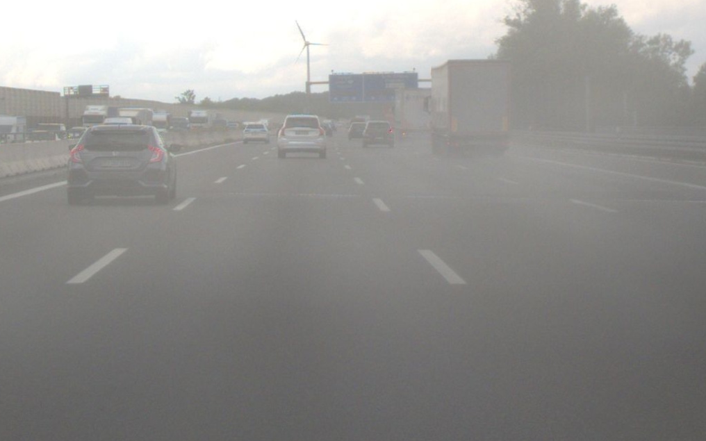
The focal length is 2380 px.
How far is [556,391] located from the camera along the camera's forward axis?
13.8m

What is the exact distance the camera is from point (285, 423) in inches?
483

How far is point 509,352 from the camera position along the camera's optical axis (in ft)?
52.0

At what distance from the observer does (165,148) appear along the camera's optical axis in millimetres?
39940

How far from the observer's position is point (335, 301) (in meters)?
20.2

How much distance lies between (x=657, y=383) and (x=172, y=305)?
6460mm

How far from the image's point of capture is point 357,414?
12817 millimetres

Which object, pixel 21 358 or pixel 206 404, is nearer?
pixel 206 404

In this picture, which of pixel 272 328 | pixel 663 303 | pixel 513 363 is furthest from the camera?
pixel 663 303

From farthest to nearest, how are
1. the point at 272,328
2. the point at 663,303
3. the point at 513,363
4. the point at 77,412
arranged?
the point at 663,303, the point at 272,328, the point at 513,363, the point at 77,412

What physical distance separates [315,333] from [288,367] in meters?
2.38

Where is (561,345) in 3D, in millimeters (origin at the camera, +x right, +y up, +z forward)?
(1427, -851, 16350)

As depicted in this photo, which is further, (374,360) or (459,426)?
(374,360)

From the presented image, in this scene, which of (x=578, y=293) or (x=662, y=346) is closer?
(x=662, y=346)

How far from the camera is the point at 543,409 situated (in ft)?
42.3

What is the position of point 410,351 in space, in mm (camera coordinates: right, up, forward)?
(390, -885, 16321)

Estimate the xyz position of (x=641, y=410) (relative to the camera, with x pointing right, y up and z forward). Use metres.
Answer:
(1.56, -1.02, 12.91)

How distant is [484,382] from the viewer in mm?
14259

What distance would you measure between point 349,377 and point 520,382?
110 centimetres

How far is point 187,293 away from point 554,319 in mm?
4006

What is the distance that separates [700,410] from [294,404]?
2.22m

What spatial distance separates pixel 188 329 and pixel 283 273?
21.0 feet

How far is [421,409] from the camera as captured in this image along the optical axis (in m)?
12.9
